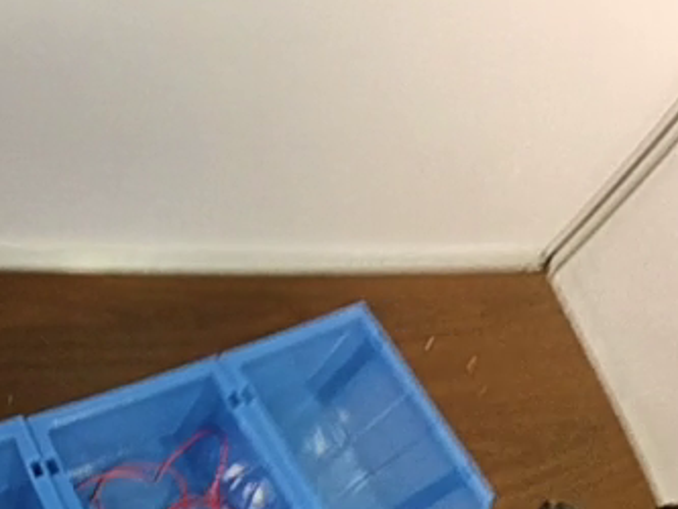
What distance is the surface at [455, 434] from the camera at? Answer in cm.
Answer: 70.8 cm.
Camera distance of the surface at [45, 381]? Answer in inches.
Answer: 21.2 in.
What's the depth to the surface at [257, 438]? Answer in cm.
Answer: 47.5 cm.
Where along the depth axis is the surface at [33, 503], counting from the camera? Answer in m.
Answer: 0.397 m.
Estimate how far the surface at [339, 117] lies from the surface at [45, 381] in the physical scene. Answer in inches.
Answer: 13.9 in.
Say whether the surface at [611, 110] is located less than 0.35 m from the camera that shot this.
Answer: No.
